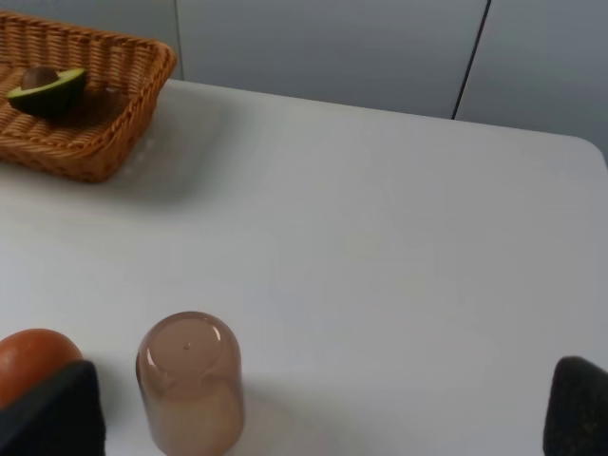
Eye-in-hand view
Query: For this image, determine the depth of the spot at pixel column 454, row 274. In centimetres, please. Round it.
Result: 53
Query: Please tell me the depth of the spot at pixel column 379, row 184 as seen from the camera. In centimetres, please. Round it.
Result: 61
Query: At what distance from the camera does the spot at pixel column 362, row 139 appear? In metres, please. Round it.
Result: 0.66
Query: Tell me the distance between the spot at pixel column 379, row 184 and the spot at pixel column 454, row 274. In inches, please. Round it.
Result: 5
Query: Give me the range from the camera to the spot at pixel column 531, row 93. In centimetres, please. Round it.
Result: 73
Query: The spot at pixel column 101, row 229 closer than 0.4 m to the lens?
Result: No
